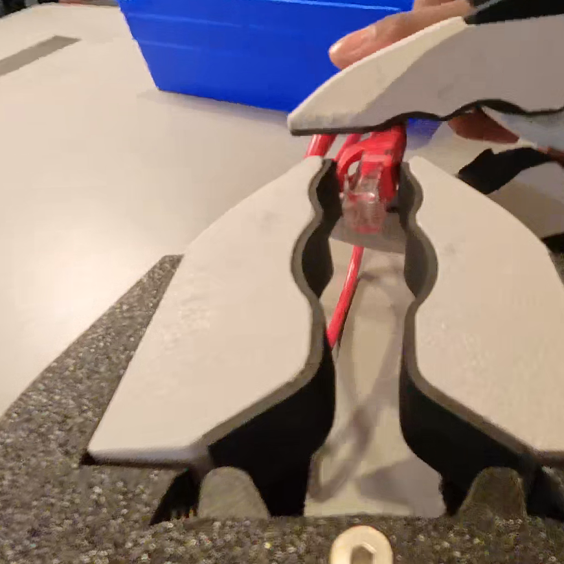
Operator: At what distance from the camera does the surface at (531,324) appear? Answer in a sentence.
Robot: Seen from the camera, the surface at (531,324) lies at a depth of 7.7 centimeters.
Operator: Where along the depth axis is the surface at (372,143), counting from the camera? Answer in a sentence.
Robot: Seen from the camera, the surface at (372,143) lies at a depth of 13.3 centimeters.
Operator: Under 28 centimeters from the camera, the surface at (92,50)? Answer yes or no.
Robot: No.
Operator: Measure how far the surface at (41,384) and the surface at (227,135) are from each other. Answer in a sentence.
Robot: Measured in 3D, the distance from the surface at (41,384) to the surface at (227,135) is 38.6 centimeters.
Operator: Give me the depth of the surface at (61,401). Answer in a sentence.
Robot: The surface at (61,401) sits 7.7 centimeters from the camera.
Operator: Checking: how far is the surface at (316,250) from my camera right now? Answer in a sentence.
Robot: The image puts the surface at (316,250) at a depth of 10.3 centimeters.
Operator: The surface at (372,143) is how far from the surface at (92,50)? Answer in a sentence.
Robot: Between the surface at (92,50) and the surface at (372,143), the distance is 61.4 centimeters.
